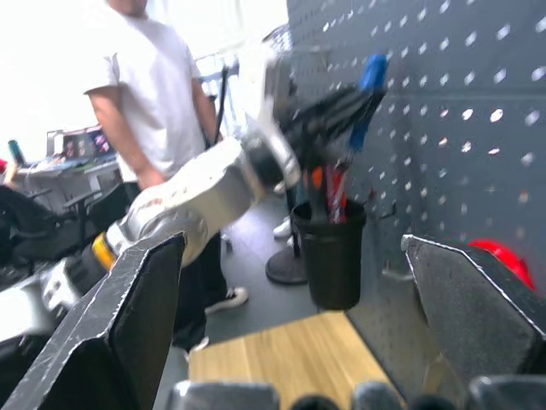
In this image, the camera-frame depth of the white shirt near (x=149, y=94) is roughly 102.8 centimeters.
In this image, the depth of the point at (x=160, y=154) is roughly 108.8 centimeters.
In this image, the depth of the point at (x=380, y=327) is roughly 48.4 centimeters.
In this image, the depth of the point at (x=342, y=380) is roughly 48.9 centimeters.
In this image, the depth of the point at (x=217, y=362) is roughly 55.7 centimeters.
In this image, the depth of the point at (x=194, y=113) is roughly 116.5 centimeters.
